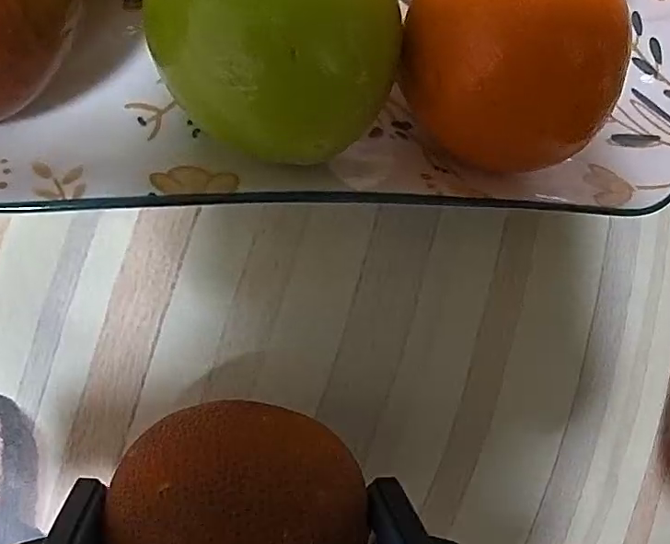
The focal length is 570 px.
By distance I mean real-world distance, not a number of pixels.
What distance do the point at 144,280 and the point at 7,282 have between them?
0.117ft

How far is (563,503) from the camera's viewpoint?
0.16m

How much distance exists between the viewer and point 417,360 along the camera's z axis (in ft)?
0.49

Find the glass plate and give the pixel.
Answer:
(321, 196)

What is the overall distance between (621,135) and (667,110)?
0.02 metres

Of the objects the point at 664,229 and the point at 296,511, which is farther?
the point at 664,229

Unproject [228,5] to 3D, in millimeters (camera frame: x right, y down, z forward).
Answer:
(-17, -48, 92)

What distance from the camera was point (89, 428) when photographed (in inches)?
4.95

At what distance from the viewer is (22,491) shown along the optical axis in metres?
0.12

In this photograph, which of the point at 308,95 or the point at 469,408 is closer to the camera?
the point at 308,95

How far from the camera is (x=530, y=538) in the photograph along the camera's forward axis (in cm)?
15.3

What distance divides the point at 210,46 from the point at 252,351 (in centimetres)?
7.5

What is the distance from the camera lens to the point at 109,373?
0.422ft

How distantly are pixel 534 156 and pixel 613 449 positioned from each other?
10.3cm

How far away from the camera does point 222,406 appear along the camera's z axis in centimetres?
10.4

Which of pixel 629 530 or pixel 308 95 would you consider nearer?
pixel 308 95

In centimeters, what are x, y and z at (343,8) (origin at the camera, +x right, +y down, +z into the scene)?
(0.3, -4.8, 9.6)

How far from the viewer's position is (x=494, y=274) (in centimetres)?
15.8
